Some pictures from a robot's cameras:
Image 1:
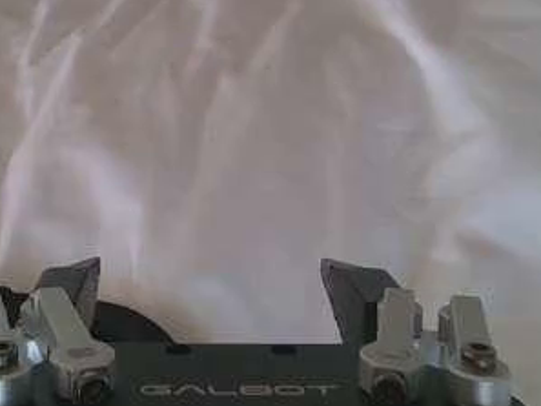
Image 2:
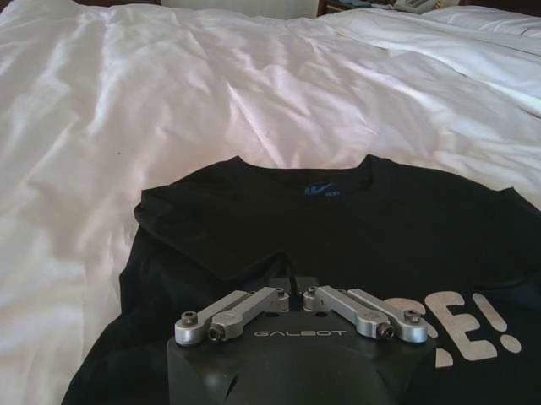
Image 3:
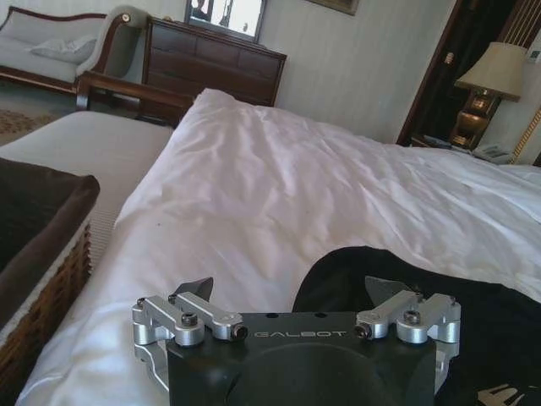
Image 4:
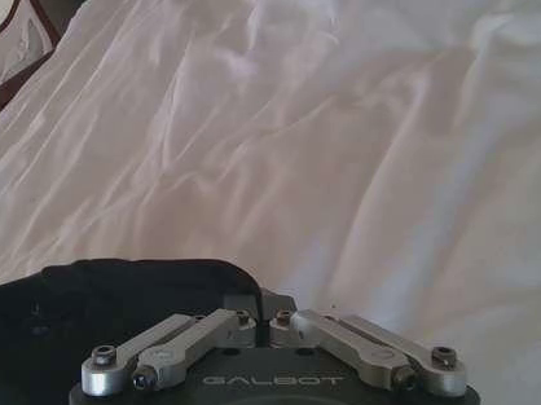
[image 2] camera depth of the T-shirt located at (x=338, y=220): 31.9 centimetres
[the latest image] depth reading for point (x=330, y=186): 29.5 centimetres
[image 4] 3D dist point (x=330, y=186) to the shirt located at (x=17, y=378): 20.3 centimetres
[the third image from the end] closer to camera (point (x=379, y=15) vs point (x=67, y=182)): point (x=67, y=182)
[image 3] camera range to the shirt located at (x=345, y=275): 41.0 centimetres
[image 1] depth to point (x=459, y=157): 37.9 centimetres
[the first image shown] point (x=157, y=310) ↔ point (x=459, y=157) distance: 17.2 centimetres
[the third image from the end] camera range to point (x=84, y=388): 18.6 centimetres
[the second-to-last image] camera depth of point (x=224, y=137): 85.9 centimetres
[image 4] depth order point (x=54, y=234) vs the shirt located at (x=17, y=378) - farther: point (x=54, y=234)
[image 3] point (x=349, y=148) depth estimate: 121.5 centimetres
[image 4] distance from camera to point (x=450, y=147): 27.1 centimetres
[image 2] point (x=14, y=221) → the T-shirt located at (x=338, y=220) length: 28.7 centimetres
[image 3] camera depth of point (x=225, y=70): 278.5 centimetres
